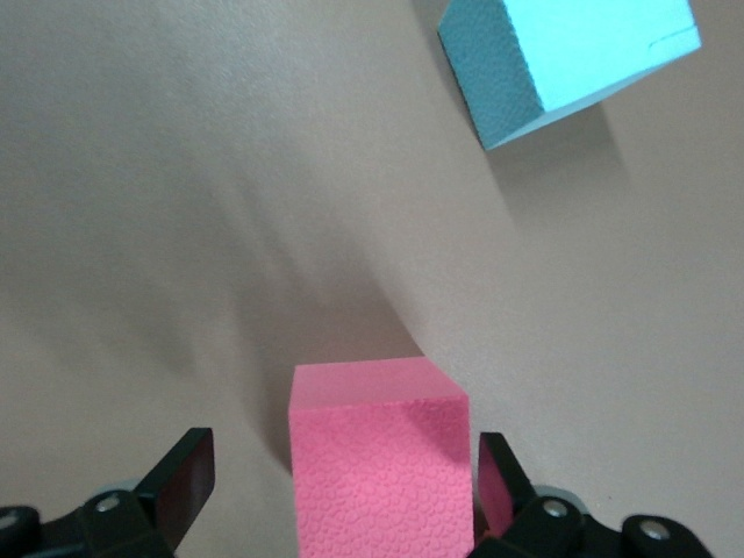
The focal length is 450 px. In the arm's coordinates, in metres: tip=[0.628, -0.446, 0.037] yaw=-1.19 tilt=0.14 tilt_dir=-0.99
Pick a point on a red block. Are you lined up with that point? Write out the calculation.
Red block: pixel (383, 466)
Where the gripper would land: (347, 454)
Offset right in the image ~ 0.010 m
Offset up in the image ~ 0.004 m
Image right, in the arm's axes = (cos(yaw), sin(yaw)) = (cos(-1.19), sin(-1.19)) = (0.372, -0.928)
Image up, in the arm's axes = (-sin(yaw), cos(yaw)) = (0.928, 0.372)
Move = offset right * image right + offset up * image up = 0.010 * (0.372, -0.928) + 0.004 * (0.928, 0.372) = (0.007, -0.008) m
Target = tip + move = (0.628, -0.446) + (0.007, -0.008) = (0.635, -0.454) m
Length of the move = sqrt(0.007**2 + (-0.008)**2) = 0.011 m
Lined up (within 0.02 m)? 0.011 < 0.02, so yes
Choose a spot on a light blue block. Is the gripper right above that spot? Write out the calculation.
Light blue block: pixel (570, 59)
Where the gripper would land: (347, 454)
Offset right in the image ~ 0.076 m
Offset up in the image ~ 0.136 m
Image right, in the arm's axes = (cos(yaw), sin(yaw)) = (cos(-1.19), sin(-1.19)) = (0.372, -0.928)
Image up, in the arm's axes = (-sin(yaw), cos(yaw)) = (0.928, 0.372)
Move = offset right * image right + offset up * image up = 0.076 * (0.372, -0.928) + 0.136 * (0.928, 0.372) = (0.154, -0.020) m
Target = tip + move = (0.628, -0.446) + (0.154, -0.020) = (0.782, -0.466) m
Length of the move = sqrt(0.154**2 + (-0.020)**2) = 0.155 m
Lined up (within 0.02 m)? 0.155 >= 0.02, so no
